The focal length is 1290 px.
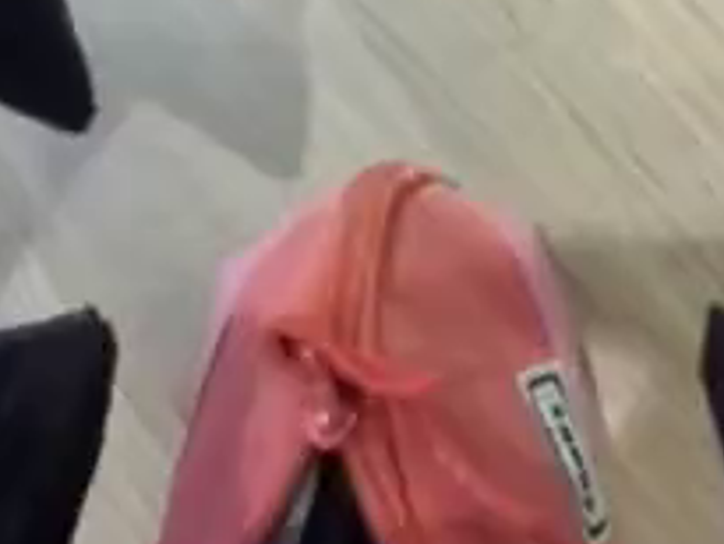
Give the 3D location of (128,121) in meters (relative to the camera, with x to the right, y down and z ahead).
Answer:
(-0.058, -0.037, 0.323)

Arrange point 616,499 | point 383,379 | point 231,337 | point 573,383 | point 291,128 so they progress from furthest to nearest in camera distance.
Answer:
point 291,128 → point 616,499 → point 573,383 → point 231,337 → point 383,379

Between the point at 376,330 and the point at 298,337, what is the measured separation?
1.4 centimetres

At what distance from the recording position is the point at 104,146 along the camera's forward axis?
1.063 feet

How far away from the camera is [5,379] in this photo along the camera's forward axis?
0.164m

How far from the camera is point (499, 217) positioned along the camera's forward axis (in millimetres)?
286

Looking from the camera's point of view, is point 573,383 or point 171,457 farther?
point 171,457

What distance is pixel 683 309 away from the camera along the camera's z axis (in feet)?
0.952

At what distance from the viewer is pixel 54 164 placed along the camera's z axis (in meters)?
0.327

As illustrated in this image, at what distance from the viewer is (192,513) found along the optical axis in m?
0.230

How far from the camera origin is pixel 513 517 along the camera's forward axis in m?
0.219

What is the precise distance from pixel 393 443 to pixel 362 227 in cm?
4.2

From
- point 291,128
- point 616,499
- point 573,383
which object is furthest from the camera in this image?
point 291,128

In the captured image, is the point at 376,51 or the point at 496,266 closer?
the point at 496,266

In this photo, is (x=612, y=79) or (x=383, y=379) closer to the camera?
(x=383, y=379)

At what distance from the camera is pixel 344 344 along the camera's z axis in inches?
8.39

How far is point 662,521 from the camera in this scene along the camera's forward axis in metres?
0.288

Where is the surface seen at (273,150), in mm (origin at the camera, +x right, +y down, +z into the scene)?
(-21, -30, 314)

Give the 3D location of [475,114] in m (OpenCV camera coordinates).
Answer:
(0.027, -0.037, 0.304)

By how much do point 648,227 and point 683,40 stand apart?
0.144ft

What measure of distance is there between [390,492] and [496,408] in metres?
0.033

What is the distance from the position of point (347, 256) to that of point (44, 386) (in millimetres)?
73

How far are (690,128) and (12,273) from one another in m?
0.170
